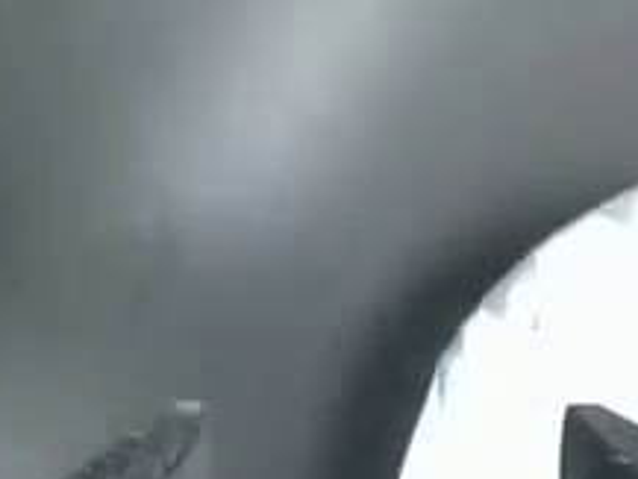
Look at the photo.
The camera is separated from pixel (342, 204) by 25.6 cm.
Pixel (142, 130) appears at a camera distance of 24.1 cm.
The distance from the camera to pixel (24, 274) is 23.6 cm.
